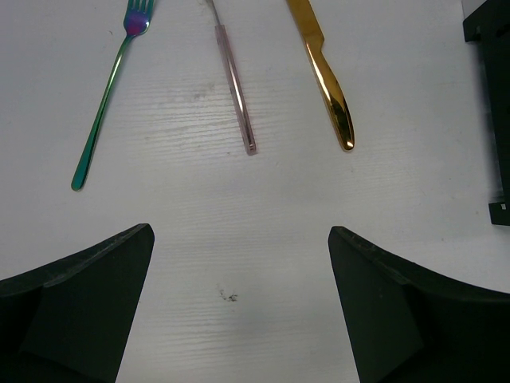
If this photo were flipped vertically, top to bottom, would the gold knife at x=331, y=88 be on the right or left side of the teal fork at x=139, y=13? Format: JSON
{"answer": "right"}

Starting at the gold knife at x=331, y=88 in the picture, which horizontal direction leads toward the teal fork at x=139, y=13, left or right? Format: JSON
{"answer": "left"}

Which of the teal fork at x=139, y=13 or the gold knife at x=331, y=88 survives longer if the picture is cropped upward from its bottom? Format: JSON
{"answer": "the teal fork"}

